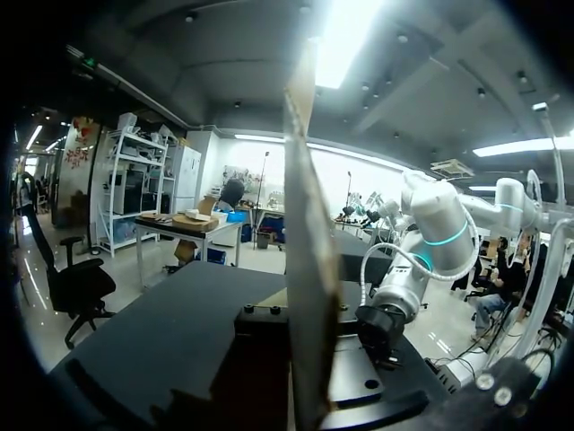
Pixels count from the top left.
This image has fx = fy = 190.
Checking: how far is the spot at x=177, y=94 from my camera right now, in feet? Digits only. 8.0
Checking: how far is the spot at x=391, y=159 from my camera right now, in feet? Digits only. 14.6
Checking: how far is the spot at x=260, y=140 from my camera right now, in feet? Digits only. 15.4
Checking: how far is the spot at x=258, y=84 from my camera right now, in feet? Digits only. 9.6
